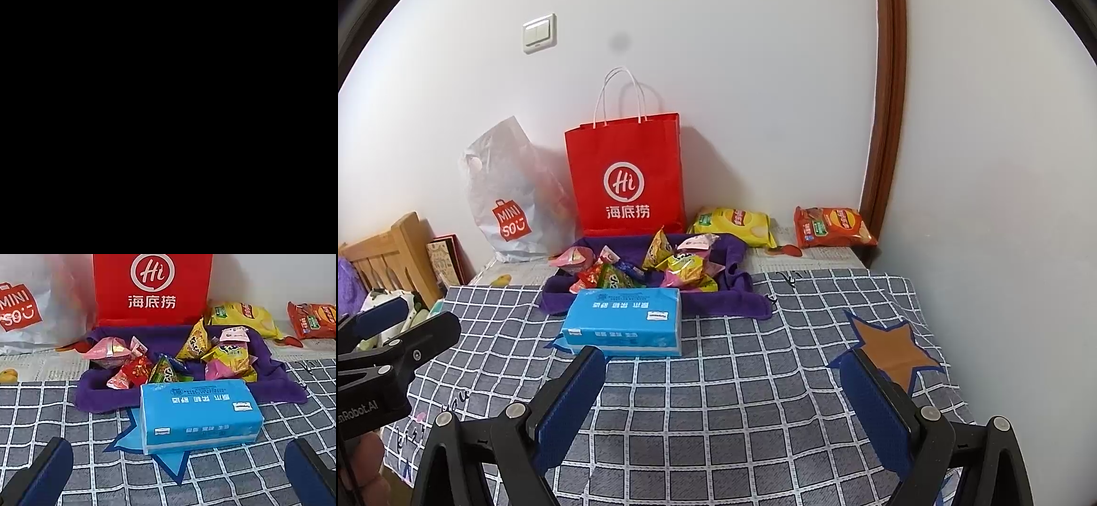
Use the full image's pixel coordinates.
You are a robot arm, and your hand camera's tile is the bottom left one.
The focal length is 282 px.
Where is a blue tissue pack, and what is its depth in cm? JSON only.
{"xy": [200, 414], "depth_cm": 35.4}
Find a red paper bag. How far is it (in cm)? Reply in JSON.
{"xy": [154, 269], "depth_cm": 52.5}
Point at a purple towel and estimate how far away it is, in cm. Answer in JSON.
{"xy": [101, 398], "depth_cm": 40.1}
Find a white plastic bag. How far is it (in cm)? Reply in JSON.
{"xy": [14, 283], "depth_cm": 43.6}
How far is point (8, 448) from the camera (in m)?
0.336
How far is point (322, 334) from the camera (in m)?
0.680
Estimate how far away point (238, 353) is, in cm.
47.6
